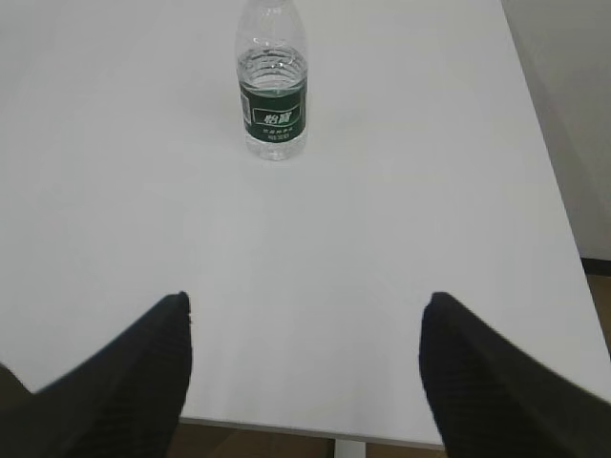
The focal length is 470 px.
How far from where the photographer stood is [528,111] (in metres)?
0.525

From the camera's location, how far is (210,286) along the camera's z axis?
14.90 inches

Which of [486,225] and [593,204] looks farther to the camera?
[593,204]

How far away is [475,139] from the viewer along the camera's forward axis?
1.620ft

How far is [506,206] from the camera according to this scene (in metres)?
0.444

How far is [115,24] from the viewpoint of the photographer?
0.567m

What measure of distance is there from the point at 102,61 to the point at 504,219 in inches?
18.00

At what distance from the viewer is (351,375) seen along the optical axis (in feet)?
1.123

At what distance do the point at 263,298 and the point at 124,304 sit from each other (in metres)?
0.107

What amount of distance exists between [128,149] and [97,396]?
0.419 m

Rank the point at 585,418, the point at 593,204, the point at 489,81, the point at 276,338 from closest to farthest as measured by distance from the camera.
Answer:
1. the point at 585,418
2. the point at 276,338
3. the point at 489,81
4. the point at 593,204

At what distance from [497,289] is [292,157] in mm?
222

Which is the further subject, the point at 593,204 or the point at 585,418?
the point at 593,204

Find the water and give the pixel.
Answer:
(274, 69)

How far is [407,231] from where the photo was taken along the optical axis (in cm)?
42.1

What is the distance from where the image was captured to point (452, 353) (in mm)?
97

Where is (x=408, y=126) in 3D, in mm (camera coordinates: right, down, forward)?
(107, -91, 500)

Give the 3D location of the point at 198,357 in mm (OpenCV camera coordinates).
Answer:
(-80, 107, 344)
